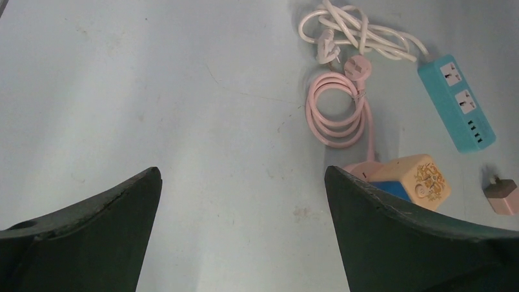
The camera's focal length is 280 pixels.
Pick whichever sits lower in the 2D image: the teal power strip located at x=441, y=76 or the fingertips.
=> The fingertips.
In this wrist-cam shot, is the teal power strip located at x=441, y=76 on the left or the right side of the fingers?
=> Right.
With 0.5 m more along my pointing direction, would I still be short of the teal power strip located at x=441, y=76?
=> No.
